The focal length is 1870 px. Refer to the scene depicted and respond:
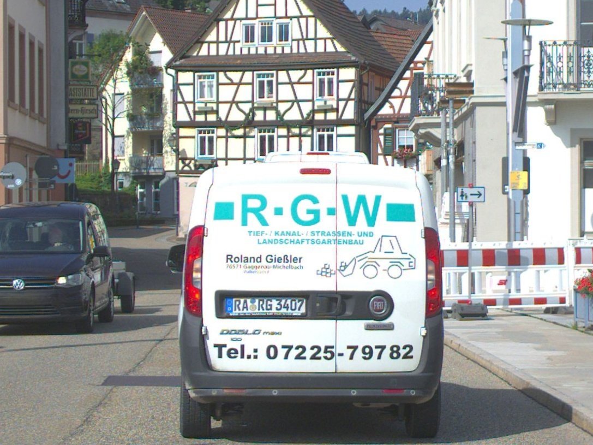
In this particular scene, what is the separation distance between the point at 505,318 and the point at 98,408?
1270cm

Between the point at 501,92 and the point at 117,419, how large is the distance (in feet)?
68.8

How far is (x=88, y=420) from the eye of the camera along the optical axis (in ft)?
44.6

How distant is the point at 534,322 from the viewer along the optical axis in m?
25.1

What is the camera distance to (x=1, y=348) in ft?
70.8

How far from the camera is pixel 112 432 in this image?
1281cm

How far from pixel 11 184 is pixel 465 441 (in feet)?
105

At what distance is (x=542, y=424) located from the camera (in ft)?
44.1

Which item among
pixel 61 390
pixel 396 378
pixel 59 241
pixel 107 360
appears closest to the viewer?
pixel 396 378

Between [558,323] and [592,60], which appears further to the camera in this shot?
[592,60]

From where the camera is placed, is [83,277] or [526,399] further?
[83,277]

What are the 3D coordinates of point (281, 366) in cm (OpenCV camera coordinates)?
(-10, 92, 1200)

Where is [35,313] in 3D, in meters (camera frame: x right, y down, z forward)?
(-3.47, 1.20, 24.95)

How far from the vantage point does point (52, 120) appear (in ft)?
162

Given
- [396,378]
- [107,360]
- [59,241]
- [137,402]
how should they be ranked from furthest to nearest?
[59,241] → [107,360] → [137,402] → [396,378]

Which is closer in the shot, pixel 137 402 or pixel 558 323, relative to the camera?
pixel 137 402

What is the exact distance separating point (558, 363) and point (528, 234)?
460 inches

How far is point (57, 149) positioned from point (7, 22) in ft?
22.8

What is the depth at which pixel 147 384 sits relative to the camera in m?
16.7

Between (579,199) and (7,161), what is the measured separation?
15.2 meters

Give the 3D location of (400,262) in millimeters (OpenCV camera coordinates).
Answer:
(669, 256, 12011)

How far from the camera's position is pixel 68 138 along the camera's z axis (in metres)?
52.5

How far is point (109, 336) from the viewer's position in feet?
77.4
